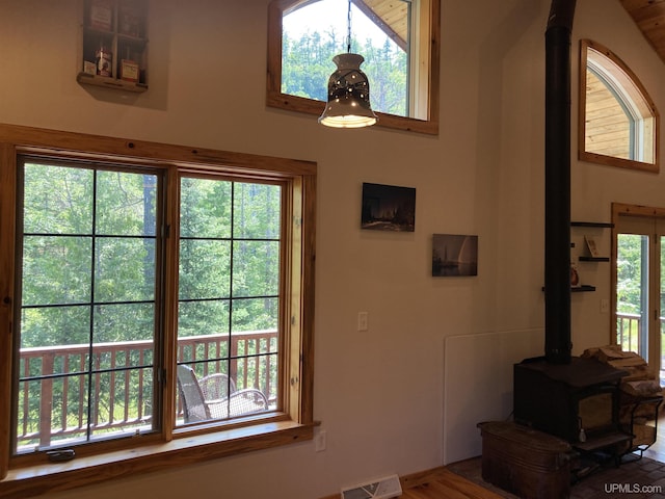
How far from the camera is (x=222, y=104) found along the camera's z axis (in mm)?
2541

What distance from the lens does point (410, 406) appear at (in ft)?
10.4

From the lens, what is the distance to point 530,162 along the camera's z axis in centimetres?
373

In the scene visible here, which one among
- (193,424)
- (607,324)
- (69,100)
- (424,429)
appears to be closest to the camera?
(69,100)

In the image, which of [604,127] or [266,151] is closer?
[266,151]

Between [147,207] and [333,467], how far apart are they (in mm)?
1831

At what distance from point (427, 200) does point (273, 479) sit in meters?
1.95

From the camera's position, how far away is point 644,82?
4.59 m

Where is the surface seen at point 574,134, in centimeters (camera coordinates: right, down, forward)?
(202, -96, 405)

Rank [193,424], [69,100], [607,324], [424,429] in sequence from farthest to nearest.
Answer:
[607,324], [424,429], [193,424], [69,100]

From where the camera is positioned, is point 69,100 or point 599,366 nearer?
point 69,100

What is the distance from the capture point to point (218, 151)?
8.26 feet

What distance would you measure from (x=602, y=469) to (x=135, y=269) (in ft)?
10.6

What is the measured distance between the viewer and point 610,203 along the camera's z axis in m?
4.28

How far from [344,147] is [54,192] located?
5.12ft

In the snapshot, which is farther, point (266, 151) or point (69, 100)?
point (266, 151)

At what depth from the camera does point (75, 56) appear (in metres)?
2.19

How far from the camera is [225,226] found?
272cm

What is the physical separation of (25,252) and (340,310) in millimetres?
1647

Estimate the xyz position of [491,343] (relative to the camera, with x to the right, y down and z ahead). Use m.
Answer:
(1.16, 0.68, 3.50)

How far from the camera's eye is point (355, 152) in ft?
9.70

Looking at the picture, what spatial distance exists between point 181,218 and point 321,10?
1.55 m

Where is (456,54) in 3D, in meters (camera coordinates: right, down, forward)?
(0.86, -1.35, 3.35)
